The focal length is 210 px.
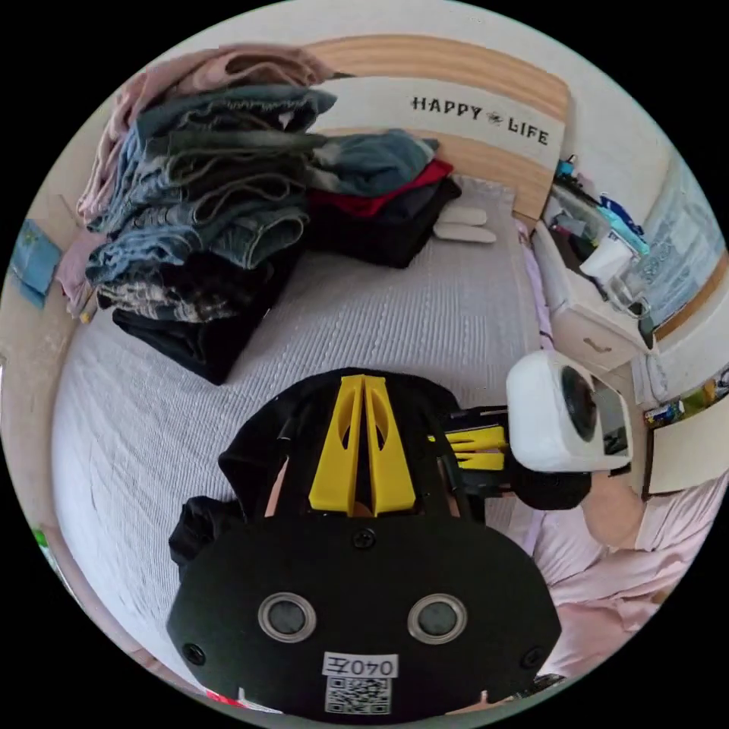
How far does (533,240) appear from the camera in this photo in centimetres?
55.2

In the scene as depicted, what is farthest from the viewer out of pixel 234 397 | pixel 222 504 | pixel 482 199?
pixel 482 199

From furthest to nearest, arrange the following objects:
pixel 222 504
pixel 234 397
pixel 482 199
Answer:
1. pixel 482 199
2. pixel 234 397
3. pixel 222 504

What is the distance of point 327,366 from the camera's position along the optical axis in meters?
0.372

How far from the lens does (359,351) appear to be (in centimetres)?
37.9

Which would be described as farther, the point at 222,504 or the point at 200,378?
the point at 200,378

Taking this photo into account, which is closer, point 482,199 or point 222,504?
point 222,504

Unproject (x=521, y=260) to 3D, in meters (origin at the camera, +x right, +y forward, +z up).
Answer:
(0.416, 0.451, 0.302)

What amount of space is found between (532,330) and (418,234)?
1.094 feet

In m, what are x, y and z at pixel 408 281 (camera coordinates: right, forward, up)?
(0.083, 0.433, 0.193)

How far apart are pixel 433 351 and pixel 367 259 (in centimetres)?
25.9

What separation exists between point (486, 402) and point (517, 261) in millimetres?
418

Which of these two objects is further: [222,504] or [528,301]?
[528,301]

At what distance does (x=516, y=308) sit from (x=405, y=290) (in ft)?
0.841

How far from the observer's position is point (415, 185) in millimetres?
338

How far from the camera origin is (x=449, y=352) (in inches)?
14.63

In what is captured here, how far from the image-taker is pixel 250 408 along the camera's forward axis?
1.145 feet

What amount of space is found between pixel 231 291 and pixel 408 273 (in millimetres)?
355

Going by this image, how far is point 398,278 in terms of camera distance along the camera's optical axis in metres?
0.437

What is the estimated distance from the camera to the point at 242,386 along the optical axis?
1.195 ft

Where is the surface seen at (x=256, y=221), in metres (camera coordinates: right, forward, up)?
(-0.146, 0.212, 0.193)

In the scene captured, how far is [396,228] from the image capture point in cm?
35.9

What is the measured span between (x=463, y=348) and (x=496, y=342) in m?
0.074
